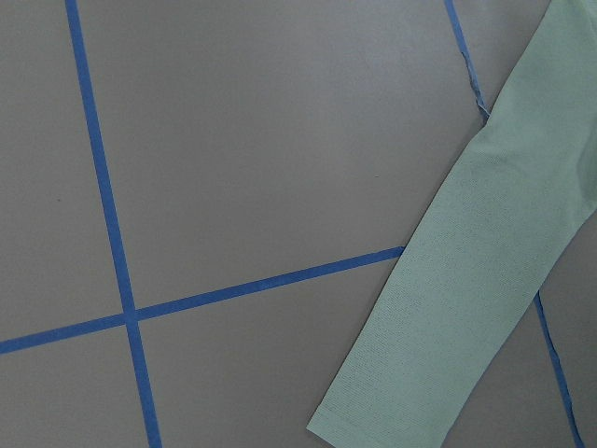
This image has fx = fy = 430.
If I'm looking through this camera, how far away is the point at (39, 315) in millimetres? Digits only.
360
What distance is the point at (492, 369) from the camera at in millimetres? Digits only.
435
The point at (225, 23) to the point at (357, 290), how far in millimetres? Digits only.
296
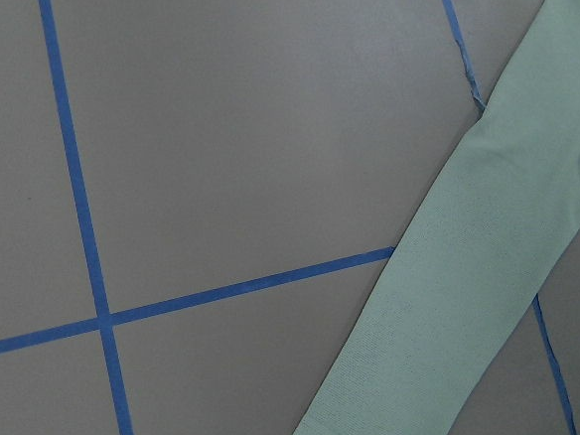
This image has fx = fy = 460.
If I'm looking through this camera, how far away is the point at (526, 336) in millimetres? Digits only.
453
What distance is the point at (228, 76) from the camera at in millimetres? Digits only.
433
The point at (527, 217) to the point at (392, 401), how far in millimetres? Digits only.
232
